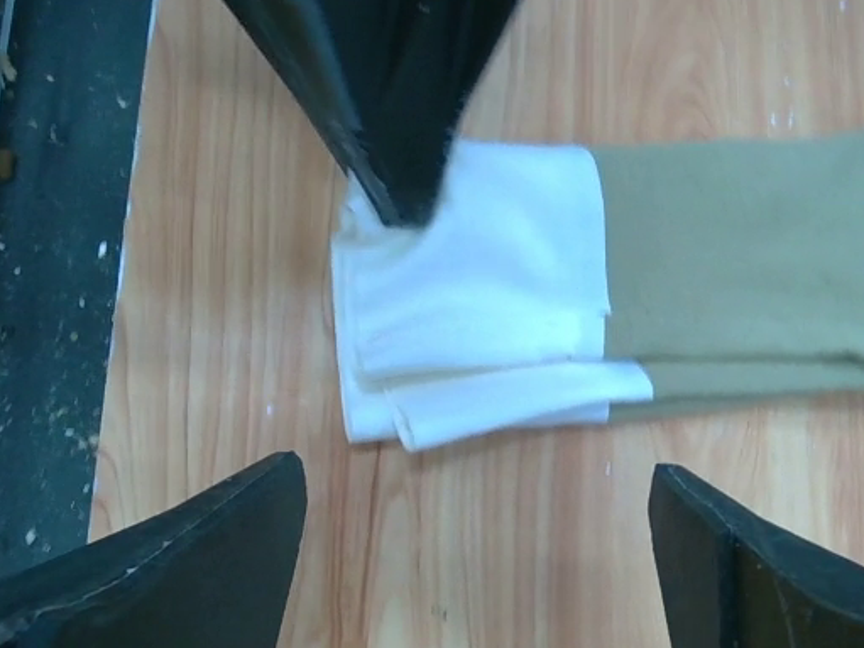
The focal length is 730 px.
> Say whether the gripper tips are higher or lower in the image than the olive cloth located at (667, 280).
lower
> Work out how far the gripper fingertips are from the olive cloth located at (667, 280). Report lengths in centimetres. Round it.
12 centimetres
